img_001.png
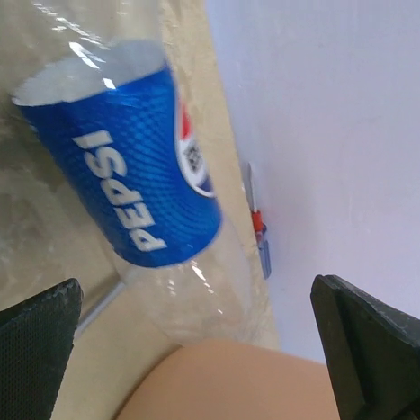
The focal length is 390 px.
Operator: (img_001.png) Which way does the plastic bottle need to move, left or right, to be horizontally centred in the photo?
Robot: Right
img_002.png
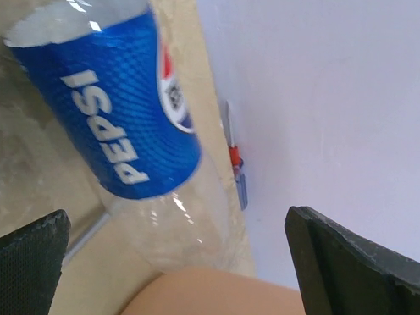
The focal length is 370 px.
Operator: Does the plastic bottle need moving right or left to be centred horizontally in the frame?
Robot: Right
